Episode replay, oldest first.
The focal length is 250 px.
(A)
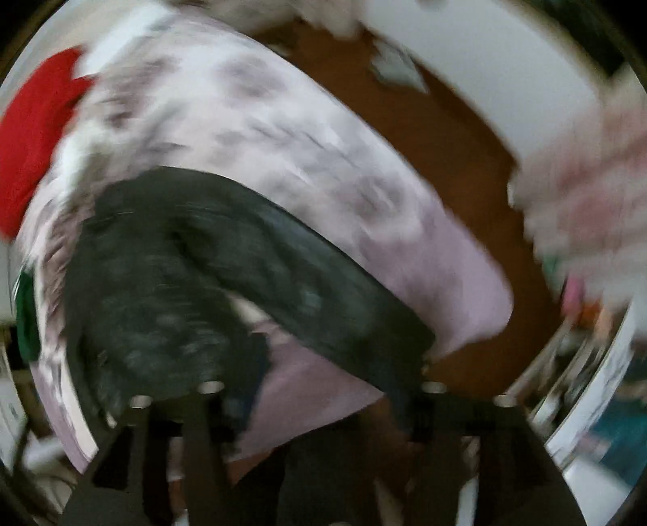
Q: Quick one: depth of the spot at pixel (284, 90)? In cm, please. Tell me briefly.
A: 28.2 centimeters.
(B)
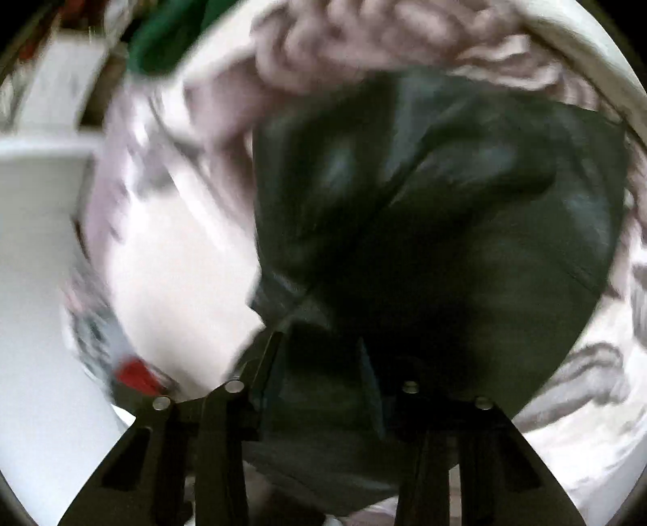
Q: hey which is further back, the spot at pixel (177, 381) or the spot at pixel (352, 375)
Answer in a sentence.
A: I think the spot at pixel (177, 381).
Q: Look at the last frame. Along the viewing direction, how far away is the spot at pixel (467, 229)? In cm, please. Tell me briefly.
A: Maybe 12.6 centimeters.
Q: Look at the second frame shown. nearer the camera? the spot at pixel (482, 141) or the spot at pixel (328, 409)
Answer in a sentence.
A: The spot at pixel (482, 141) sits closer.
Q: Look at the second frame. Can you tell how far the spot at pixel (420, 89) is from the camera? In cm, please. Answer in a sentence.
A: Its depth is about 11.8 centimeters.
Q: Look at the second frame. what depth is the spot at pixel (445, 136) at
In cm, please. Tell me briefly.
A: Maybe 12.1 centimeters.
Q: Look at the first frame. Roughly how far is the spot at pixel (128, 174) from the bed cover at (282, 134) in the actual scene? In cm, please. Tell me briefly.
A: roughly 27.0 centimeters
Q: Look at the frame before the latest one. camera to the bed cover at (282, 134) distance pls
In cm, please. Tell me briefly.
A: Looks like 27.4 centimeters.
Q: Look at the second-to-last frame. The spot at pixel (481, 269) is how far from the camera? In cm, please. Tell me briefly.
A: Depth: 25.4 centimeters.
